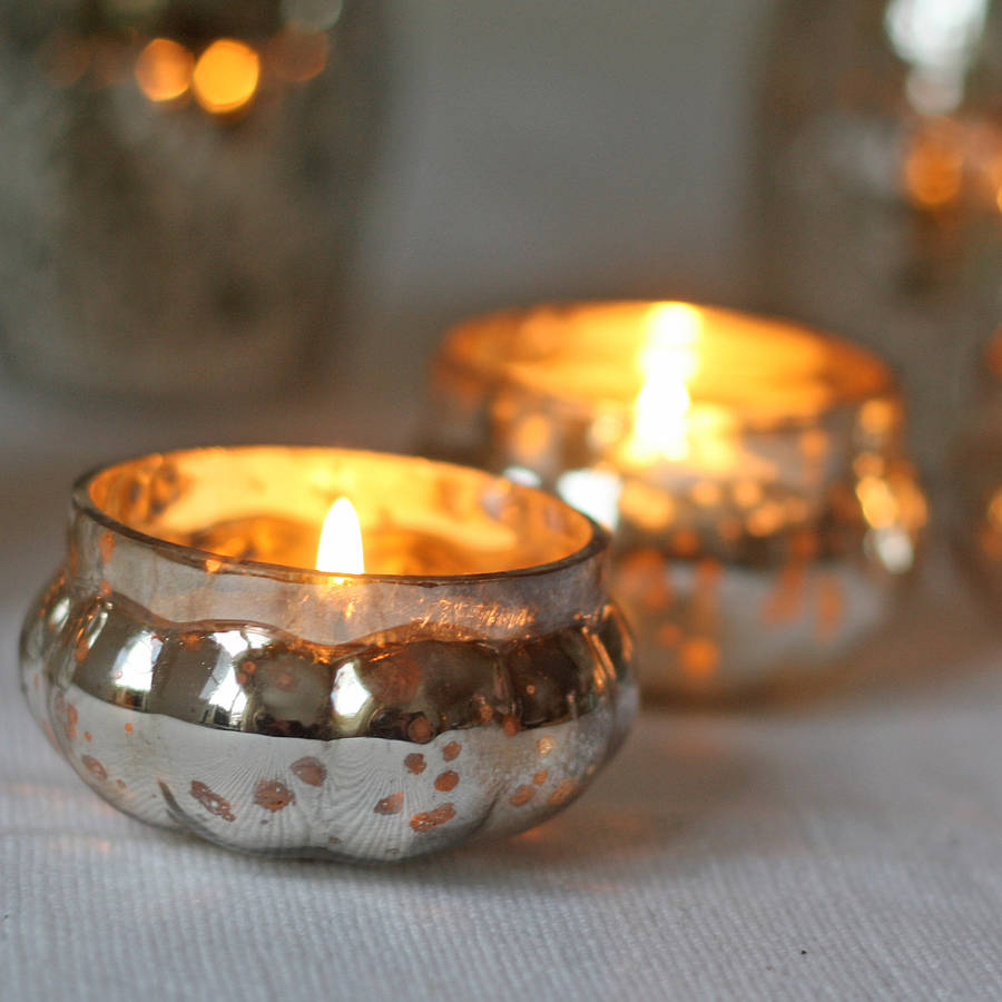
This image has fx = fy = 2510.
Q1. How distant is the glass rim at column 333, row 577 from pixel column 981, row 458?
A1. about 15.4 centimeters

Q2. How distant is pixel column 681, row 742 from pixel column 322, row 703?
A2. about 8.2 centimeters

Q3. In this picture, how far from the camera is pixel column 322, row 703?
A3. about 27.6 centimeters

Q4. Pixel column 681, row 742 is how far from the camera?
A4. about 34.5 centimeters

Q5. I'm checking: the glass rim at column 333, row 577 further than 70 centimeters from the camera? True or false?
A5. false

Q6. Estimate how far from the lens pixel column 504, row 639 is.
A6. about 28.4 centimeters

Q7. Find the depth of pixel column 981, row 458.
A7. about 39.7 centimeters

